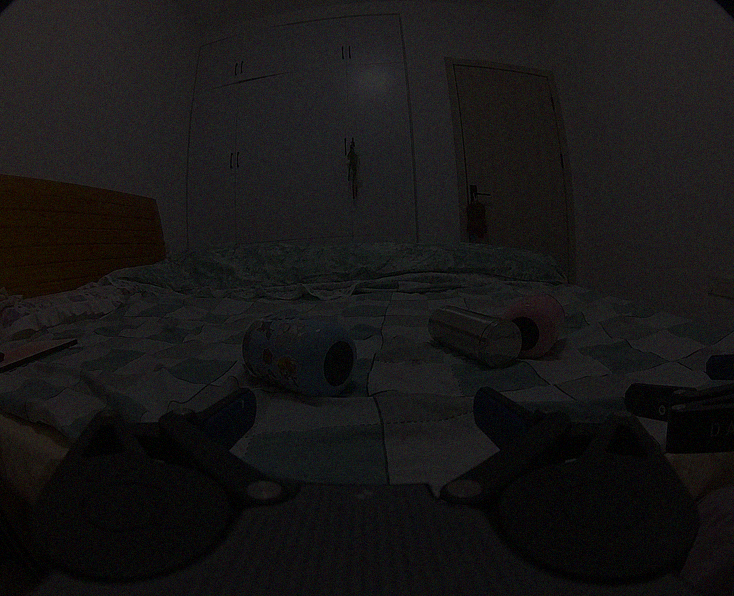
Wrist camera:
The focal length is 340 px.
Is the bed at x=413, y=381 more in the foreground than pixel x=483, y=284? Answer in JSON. {"estimate": true}
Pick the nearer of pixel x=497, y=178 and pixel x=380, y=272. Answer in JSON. {"estimate": "pixel x=380, y=272"}
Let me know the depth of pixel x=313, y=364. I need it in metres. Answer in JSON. {"estimate_m": 0.32}
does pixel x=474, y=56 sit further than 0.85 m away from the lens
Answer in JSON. {"estimate": true}
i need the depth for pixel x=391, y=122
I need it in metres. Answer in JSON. {"estimate_m": 2.14}
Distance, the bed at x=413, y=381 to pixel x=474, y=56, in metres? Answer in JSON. {"estimate_m": 2.71}
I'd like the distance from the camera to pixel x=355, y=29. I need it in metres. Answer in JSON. {"estimate_m": 2.02}
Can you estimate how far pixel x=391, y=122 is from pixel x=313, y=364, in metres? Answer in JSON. {"estimate_m": 2.27}
